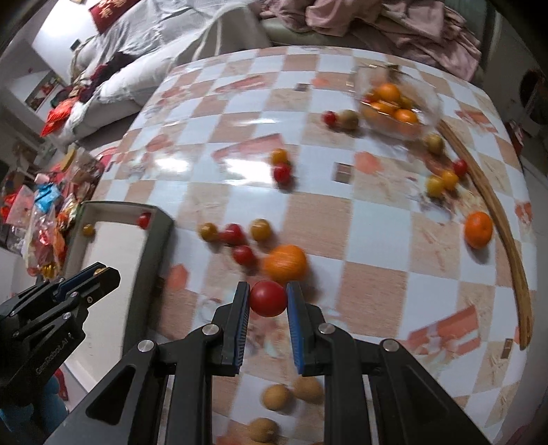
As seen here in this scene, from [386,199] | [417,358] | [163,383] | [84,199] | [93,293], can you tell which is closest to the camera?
[163,383]

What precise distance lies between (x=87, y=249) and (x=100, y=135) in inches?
84.57

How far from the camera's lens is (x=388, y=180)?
20.8 cm

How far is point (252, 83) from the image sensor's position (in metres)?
0.32

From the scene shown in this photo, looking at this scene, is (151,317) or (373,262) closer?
(373,262)

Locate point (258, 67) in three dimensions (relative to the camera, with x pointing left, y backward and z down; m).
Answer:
(0.027, -0.341, -0.304)

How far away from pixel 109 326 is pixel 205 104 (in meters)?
0.38

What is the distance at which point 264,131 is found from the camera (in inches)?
10.49

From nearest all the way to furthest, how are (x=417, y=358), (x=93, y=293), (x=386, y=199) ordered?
(x=93, y=293), (x=417, y=358), (x=386, y=199)

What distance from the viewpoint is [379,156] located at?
0.720ft

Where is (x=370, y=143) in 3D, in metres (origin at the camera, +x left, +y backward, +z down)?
(-0.116, -0.229, -0.097)

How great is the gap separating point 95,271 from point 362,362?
20.5 cm

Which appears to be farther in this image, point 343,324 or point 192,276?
point 192,276

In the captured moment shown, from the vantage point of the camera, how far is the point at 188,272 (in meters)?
0.21

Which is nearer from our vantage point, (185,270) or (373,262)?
(373,262)

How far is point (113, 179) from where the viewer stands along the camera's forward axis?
316mm

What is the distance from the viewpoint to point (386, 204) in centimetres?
19.8

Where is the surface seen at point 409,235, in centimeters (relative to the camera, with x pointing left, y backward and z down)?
(-13.4, -18.2, 1.1)

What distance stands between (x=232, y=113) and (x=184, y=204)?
15.9 centimetres

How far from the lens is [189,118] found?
0.32 m

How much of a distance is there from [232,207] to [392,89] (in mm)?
263

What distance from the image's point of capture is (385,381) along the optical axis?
1.84 inches

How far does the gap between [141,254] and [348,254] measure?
208 mm
